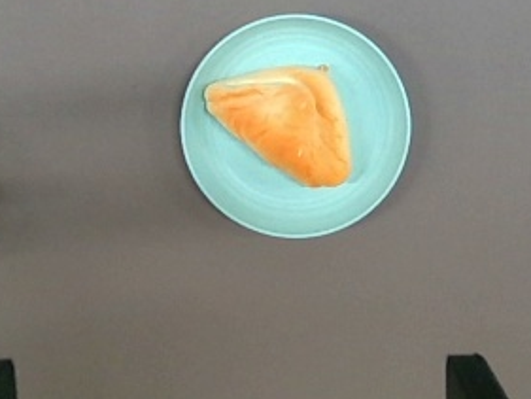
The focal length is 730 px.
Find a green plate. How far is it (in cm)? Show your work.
Pixel: (248, 190)
Edges: (182, 126), (411, 126)
Apparent size = 411 - 182 = 229 px
True size ≈ 20.1 cm
Depth = focal length · true size / apparent size = 730 · 20.1 / 229 = 64.1 cm
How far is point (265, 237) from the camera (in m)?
0.68
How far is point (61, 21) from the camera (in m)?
0.64
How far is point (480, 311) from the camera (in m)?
0.69
